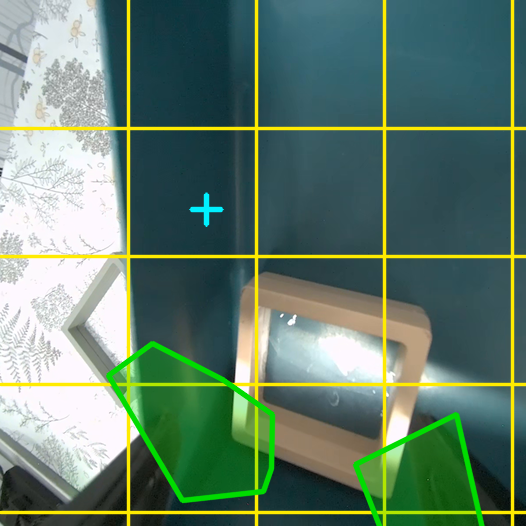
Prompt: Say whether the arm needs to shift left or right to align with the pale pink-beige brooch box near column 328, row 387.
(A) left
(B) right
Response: B

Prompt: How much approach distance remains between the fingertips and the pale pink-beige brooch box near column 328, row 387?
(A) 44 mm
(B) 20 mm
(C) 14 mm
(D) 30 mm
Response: D

